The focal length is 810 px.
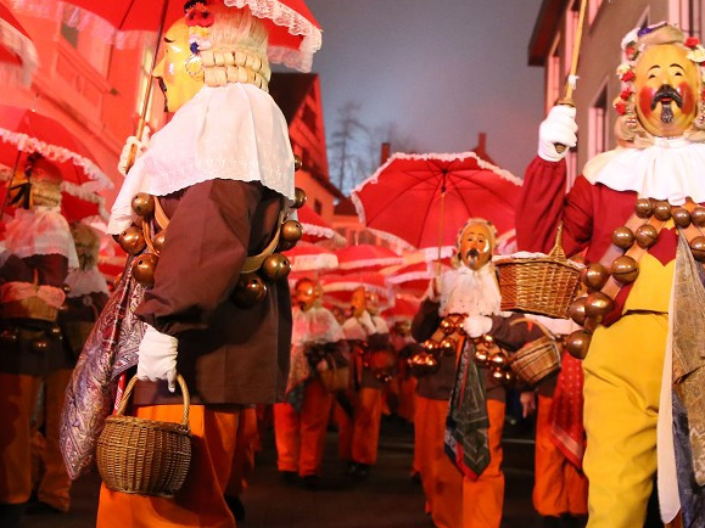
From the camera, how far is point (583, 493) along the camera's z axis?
666 centimetres

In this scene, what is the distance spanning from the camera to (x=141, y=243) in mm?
2719

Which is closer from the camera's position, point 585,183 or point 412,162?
point 585,183

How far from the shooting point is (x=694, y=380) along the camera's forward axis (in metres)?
2.60

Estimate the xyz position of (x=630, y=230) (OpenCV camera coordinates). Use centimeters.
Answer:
(100, -12, 290)

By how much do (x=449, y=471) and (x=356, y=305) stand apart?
22.6 ft

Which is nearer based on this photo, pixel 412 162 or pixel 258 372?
pixel 258 372

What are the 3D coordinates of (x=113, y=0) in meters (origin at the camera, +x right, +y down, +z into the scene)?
(-1.08, -1.19, 3.70)

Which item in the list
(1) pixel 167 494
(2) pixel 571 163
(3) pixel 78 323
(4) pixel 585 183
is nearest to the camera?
(1) pixel 167 494

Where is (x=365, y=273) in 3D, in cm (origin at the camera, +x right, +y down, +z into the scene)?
(21, 14, 1243)

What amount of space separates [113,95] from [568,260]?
1453 centimetres

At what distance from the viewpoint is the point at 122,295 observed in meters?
2.77

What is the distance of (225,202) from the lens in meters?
2.42

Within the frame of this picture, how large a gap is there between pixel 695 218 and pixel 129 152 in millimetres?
2032

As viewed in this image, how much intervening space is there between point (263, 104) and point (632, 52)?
1639 mm

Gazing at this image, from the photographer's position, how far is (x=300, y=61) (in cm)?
329

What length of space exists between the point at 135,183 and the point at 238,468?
1577 millimetres

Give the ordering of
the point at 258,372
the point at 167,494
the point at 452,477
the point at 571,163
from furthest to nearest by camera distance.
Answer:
the point at 571,163
the point at 452,477
the point at 258,372
the point at 167,494

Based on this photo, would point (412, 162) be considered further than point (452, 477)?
Yes

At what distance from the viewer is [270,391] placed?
2623 millimetres

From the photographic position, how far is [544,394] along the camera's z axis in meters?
7.63

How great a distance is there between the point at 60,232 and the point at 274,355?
339cm

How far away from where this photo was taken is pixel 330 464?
39.3 ft
